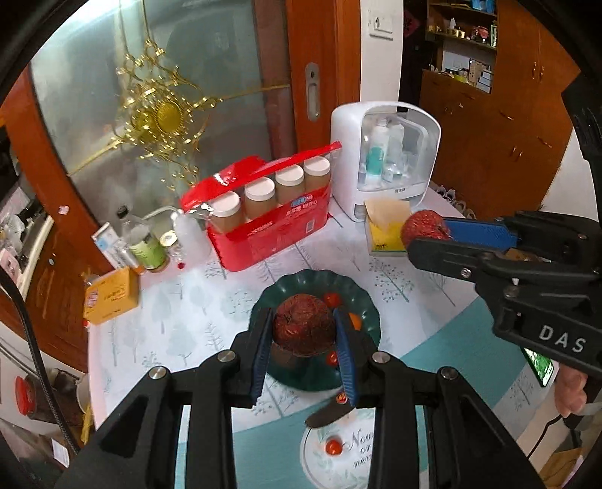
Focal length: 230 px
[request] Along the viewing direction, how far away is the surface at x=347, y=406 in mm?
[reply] 301 mm.
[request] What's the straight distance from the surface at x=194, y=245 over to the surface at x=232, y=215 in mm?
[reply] 187 mm.
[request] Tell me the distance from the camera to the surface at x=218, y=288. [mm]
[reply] 488 mm.
